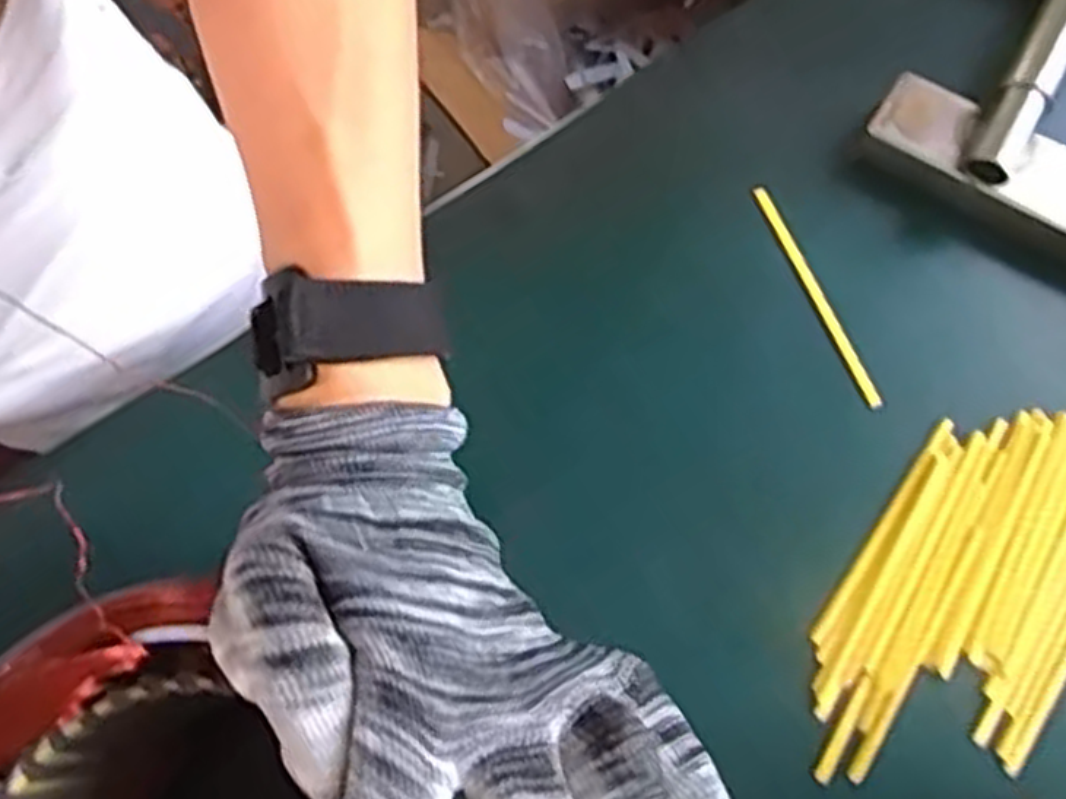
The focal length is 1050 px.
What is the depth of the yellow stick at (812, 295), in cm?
47.1
